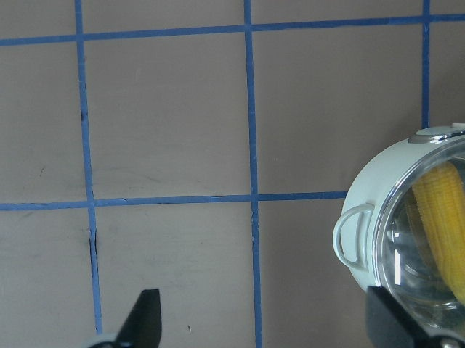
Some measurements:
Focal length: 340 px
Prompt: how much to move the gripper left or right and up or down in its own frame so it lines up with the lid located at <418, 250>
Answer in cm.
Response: 22.9 cm to the right, 7.1 cm down

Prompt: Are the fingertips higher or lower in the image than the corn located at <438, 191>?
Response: Lower

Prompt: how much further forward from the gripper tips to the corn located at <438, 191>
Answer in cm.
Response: 22.1 cm

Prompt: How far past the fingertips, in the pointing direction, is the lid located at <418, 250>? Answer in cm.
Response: 27.3 cm

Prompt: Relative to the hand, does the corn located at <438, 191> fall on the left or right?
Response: Right

